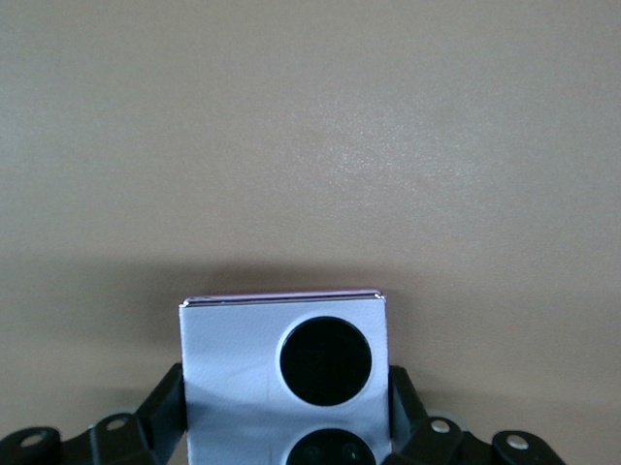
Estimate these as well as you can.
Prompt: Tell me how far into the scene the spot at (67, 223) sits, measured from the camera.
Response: That's 0.149 metres.

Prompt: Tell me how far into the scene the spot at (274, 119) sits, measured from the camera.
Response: That's 0.147 metres.

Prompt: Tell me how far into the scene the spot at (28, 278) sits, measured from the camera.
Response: That's 0.150 metres.

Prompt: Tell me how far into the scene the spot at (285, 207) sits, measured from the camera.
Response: That's 0.148 metres.

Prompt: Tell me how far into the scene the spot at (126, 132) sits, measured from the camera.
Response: That's 0.148 metres.

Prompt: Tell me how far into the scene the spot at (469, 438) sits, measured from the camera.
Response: That's 0.109 metres.

